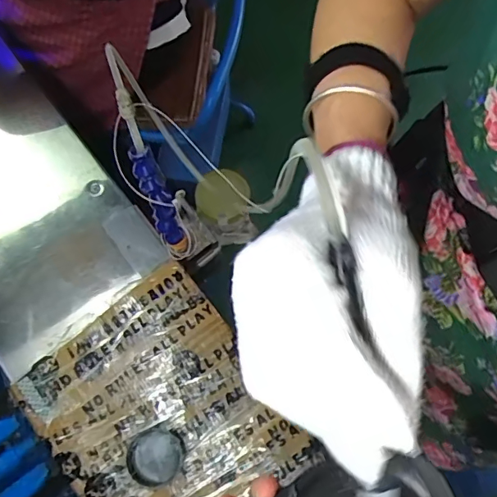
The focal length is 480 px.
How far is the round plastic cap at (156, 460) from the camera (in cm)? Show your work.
Edges: (156, 425), (156, 487)
True size: about 6.8 cm
Size in the image = 487 - 425 = 62 px
Distance = focal length * true size / size in the image = 480 * 6.8 / 62 = 52.6 cm
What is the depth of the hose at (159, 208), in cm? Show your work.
Edges: (133, 144), (180, 258)
True size: about 13.9 cm
Size in the image = sqrt((180 - 133)^2 + (258 - 144)^2) = 123 px
Distance = focal length * true size / size in the image = 480 * 13.9 / 123 = 54.2 cm
